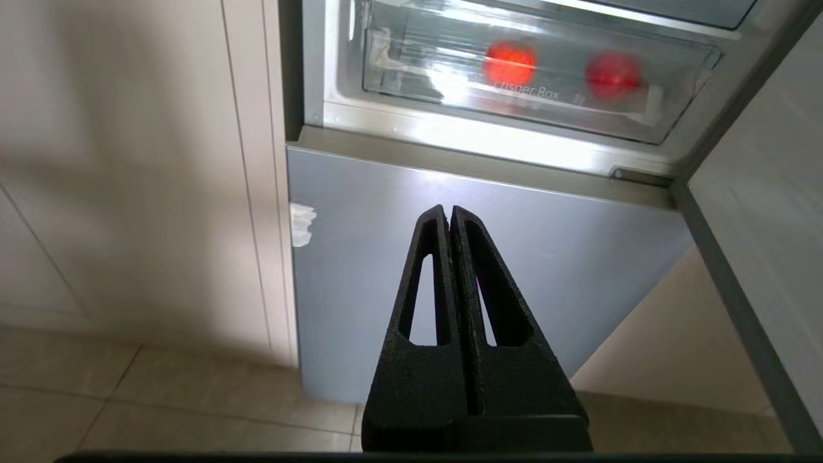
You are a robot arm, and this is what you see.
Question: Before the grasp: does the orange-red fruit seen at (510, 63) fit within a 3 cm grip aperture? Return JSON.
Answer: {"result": false}

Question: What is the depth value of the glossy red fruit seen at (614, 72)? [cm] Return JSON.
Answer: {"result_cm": 56.7}

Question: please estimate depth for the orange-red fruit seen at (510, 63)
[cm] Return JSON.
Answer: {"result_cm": 57.0}

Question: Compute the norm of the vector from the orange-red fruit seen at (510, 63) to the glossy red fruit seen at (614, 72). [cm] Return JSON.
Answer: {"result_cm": 14.2}

